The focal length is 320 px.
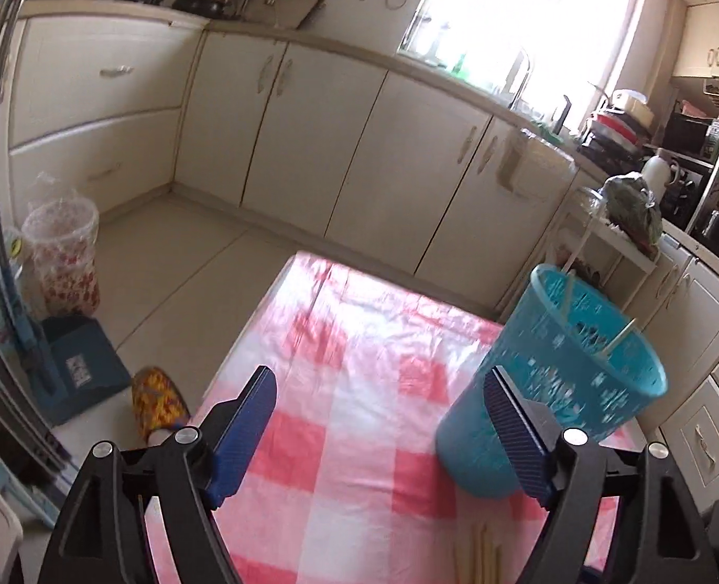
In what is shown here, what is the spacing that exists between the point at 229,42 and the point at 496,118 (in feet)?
3.290

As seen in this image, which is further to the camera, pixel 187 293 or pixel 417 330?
pixel 187 293

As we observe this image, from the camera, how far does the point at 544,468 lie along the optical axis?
0.193ft

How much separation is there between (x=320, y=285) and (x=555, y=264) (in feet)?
3.092

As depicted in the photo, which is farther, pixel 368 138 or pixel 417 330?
pixel 368 138

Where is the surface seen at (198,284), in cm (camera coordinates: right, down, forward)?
(-50.1, -2.2, 91.3)

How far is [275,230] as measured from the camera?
1243 mm

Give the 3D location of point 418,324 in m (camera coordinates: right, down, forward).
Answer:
(0.069, 0.038, 0.371)

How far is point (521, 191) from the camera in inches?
35.58

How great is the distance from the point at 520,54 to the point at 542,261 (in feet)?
3.568

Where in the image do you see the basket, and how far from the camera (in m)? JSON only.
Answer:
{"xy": [553, 389], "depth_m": 0.148}

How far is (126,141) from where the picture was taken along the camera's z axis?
802 millimetres

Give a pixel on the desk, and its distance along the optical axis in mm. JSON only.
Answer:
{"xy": [359, 469], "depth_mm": 207}

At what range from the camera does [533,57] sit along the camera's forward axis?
1.141 m

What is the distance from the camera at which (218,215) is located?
124.0cm

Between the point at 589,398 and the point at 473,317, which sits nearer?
the point at 589,398

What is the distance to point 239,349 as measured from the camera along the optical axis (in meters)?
0.244

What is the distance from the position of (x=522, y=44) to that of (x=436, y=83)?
859 mm

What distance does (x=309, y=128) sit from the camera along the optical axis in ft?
3.304
